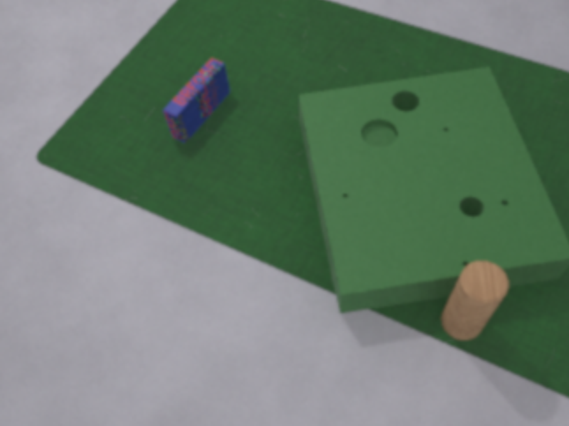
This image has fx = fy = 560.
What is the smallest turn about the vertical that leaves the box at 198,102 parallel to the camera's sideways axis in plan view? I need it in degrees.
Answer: 58
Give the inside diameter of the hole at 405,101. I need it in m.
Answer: 0.023
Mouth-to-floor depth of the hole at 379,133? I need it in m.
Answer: 0.007
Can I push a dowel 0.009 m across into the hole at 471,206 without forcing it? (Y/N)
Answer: Y
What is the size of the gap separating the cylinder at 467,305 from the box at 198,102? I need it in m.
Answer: 0.260
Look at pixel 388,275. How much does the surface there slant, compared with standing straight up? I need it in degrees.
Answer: 90
